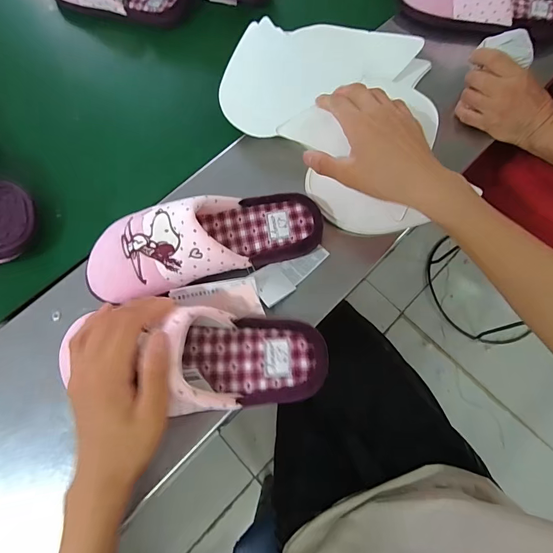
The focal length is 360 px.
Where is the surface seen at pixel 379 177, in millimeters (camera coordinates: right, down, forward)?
(95, -93, 325)

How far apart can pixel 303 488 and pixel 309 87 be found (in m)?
0.532

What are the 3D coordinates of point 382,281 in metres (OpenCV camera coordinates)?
(0.319, 0.011, 1.084)

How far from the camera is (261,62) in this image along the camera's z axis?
467 mm

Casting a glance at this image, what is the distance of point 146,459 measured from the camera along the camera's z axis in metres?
0.306

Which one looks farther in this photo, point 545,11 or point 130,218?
point 545,11

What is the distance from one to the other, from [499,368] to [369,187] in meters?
0.935

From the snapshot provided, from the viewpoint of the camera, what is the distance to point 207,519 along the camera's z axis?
98.7 centimetres

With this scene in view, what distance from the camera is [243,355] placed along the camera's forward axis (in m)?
0.364

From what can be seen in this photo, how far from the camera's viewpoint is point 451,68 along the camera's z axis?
528mm

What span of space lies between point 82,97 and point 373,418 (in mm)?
602

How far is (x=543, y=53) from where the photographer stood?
1.578 ft

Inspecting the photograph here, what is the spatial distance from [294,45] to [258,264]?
31.4cm

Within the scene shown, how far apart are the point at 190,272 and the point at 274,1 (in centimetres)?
48.6

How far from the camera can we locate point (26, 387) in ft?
1.329

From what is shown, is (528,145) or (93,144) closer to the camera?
(528,145)

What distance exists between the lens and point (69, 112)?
19.79 inches

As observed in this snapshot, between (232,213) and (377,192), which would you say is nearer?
(377,192)

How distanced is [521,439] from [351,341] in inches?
30.48

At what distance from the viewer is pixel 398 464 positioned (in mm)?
465

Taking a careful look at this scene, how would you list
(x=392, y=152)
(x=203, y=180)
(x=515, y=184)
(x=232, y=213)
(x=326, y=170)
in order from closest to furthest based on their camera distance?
(x=392, y=152) < (x=326, y=170) < (x=232, y=213) < (x=203, y=180) < (x=515, y=184)

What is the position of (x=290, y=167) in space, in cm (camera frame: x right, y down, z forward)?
(1.9, -14.6, 47.0)

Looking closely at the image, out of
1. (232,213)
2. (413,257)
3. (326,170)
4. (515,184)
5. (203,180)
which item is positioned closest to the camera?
(326,170)
